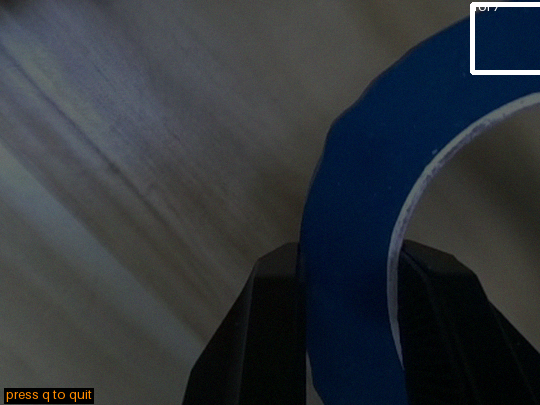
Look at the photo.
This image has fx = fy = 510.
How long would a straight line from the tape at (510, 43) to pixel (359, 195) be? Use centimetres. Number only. 4.1
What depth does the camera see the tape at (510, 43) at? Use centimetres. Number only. 9.5
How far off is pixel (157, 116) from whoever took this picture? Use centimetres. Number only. 14.4
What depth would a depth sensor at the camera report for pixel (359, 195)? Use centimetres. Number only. 9.6
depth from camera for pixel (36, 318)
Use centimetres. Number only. 13.9
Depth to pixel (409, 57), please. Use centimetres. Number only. 9.6
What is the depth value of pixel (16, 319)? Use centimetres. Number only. 13.8
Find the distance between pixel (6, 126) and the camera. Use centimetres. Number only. 13.4
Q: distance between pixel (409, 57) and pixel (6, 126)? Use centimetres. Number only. 10.2
